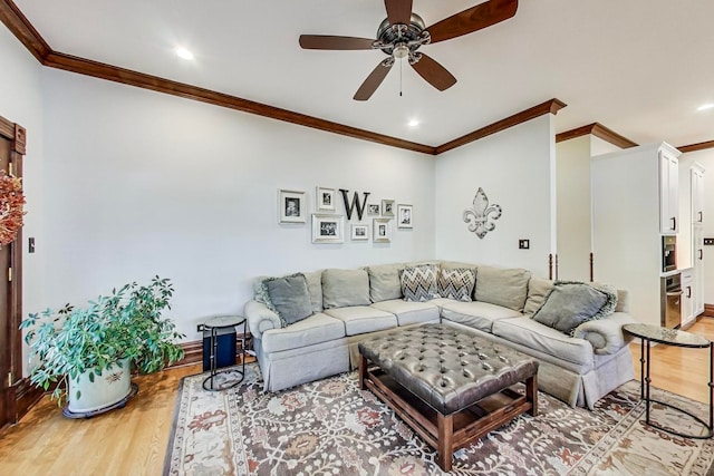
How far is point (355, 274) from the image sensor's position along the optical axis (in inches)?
143

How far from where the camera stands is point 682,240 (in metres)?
4.04

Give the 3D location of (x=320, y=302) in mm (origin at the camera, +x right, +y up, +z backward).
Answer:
(-408, -729, -3316)

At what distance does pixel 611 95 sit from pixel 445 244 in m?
2.59

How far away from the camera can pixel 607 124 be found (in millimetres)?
3893

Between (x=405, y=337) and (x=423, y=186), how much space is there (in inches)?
114

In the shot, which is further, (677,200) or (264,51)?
(677,200)

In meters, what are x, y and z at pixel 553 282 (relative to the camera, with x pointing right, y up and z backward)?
(1.98, -0.45, -2.96)

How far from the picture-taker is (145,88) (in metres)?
2.80

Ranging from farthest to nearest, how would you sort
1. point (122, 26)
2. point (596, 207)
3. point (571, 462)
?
point (596, 207), point (122, 26), point (571, 462)

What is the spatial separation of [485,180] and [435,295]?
5.72 ft

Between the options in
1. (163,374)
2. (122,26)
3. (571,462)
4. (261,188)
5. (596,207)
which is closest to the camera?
(571,462)

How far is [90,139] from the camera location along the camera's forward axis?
102 inches

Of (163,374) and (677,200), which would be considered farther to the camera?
(677,200)

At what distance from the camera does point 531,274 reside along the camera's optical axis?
335 cm

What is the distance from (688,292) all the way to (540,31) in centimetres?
455

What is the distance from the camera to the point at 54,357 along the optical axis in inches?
77.5

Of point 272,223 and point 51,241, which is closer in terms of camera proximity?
point 51,241

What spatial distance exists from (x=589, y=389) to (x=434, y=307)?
4.96 feet

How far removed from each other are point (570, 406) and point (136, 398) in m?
3.37

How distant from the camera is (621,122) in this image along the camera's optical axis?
383 cm

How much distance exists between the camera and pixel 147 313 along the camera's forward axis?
2.40m

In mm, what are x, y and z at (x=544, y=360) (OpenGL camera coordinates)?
(1557, -1016, -2439)
